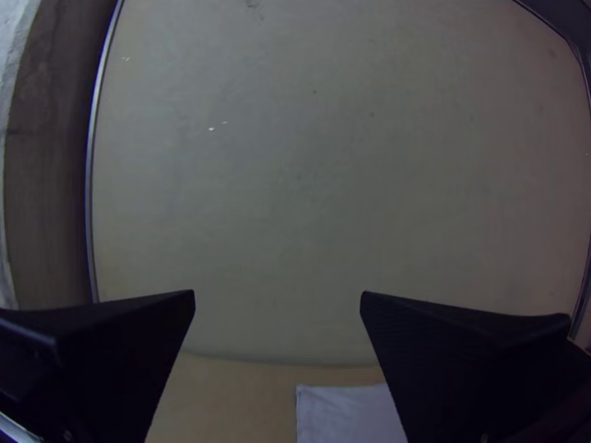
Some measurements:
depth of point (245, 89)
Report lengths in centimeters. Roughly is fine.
48 cm
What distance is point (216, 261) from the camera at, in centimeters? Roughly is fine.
53 cm
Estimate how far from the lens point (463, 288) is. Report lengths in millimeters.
560 mm
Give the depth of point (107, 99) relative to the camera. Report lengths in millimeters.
465 mm
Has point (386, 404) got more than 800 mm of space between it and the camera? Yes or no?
no
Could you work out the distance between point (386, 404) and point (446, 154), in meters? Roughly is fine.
0.50 m
